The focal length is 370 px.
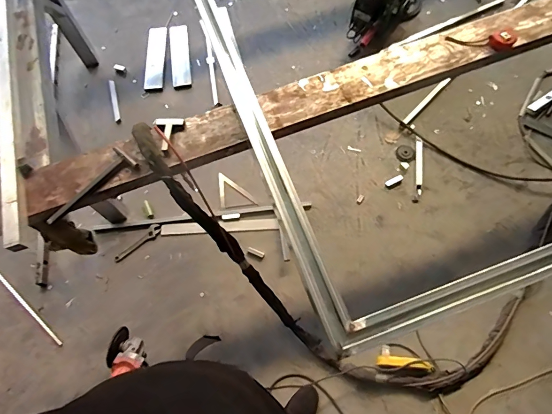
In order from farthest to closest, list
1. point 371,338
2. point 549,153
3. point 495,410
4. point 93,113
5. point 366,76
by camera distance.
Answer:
point 93,113 → point 549,153 → point 495,410 → point 366,76 → point 371,338

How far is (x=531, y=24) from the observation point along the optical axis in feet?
3.850

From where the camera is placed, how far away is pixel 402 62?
1.133m

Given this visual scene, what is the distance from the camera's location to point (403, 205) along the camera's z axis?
165.9cm

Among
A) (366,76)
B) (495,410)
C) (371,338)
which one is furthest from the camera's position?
(495,410)

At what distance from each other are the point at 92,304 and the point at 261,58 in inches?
59.94

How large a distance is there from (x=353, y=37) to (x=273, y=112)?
1051 mm

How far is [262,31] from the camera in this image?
2.130 metres

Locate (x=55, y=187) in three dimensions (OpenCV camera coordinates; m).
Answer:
(-0.617, -0.054, 1.024)

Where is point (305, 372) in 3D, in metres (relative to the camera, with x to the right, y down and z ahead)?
(0.111, 0.624, 1.382)

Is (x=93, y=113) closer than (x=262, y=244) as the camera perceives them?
No

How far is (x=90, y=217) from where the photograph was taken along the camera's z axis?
165.1 cm

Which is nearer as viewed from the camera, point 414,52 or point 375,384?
point 414,52

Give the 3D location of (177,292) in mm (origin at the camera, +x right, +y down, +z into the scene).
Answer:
(-414, 359, 1545)

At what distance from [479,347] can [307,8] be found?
1.934 metres

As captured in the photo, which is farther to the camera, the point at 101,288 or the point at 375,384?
the point at 101,288

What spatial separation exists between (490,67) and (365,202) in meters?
1.034

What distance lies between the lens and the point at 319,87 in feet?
3.659

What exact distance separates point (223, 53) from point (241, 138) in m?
0.276

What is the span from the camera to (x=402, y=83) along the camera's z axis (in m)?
1.114

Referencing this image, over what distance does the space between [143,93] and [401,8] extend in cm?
145.7

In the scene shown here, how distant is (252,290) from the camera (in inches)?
60.62

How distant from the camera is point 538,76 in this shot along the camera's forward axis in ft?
6.111
